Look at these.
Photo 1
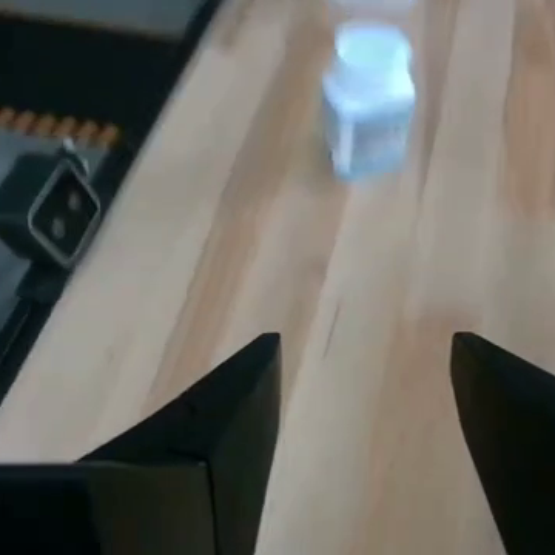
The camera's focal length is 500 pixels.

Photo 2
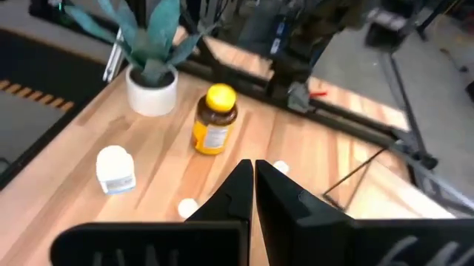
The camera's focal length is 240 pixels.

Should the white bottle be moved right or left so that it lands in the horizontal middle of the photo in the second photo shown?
Right.
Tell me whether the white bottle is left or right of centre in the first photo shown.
Right.
